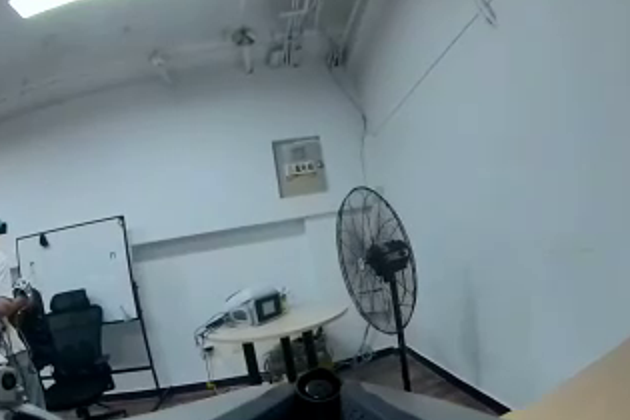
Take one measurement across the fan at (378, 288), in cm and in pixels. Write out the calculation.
Real span ~ 35.4 cm
Edge pixels: (350, 296), (414, 280)
Span in the image = sqrt((414 - 350)**2 + (296 - 280)**2) = 66 px
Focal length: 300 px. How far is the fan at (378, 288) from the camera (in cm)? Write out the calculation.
Distance from the camera = focal length * real span / span in the image = 300 * 35.4 / 66 = 160.9 cm
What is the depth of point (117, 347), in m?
2.269
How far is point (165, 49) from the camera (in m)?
2.368
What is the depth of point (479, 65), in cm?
128.2
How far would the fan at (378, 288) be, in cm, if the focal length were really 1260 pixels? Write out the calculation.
Distance from the camera = focal length * real span / span in the image = 1260 * 35.4 / 66 = 675.8 cm
